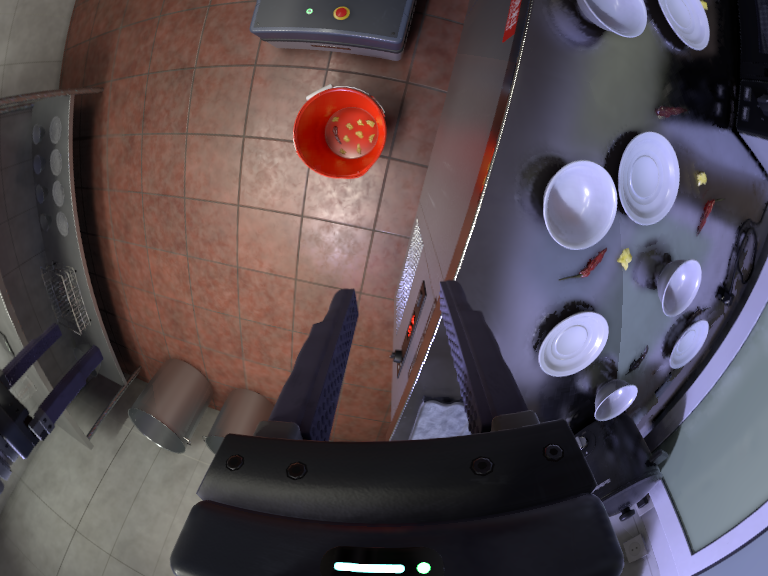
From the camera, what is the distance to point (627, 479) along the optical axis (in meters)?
0.403

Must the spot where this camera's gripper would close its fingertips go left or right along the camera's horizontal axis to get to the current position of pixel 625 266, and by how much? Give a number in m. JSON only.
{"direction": "right", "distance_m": 0.383}

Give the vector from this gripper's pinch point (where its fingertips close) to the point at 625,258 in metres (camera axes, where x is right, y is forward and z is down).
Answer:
(0.377, 0.209, -0.053)

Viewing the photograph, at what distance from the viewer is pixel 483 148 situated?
40.2 centimetres

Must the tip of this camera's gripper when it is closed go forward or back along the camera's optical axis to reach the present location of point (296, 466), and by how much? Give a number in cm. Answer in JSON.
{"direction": "back", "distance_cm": 11.5}

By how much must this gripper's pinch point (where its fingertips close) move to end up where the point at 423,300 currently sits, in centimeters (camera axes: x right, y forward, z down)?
(7.4, 45.9, 2.0)

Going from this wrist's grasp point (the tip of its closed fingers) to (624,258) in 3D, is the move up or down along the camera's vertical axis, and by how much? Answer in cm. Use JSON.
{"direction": "up", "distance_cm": 5.3}

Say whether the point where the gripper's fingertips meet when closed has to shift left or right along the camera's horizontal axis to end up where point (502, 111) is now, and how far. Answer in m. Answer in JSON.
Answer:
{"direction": "right", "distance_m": 0.139}

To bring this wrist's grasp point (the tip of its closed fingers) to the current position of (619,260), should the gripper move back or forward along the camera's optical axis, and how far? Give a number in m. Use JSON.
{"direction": "forward", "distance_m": 0.213}

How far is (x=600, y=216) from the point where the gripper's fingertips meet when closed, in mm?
331

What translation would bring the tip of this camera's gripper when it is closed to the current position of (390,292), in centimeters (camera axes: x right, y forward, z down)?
(2.1, 118.3, 1.4)

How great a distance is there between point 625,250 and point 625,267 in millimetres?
30

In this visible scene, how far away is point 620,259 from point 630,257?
0.070ft

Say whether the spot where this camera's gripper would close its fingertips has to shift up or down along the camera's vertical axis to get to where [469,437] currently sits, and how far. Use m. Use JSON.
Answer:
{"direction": "down", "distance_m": 0.026}

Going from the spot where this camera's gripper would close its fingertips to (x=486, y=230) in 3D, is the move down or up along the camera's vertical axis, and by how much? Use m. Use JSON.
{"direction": "up", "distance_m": 0.081}

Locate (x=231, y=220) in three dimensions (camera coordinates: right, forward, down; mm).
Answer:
(-675, 1208, -299)

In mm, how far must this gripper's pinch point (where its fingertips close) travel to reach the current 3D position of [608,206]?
332

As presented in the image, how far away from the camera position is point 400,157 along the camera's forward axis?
1069 mm

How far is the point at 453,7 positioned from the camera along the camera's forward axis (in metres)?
0.760

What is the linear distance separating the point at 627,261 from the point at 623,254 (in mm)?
15
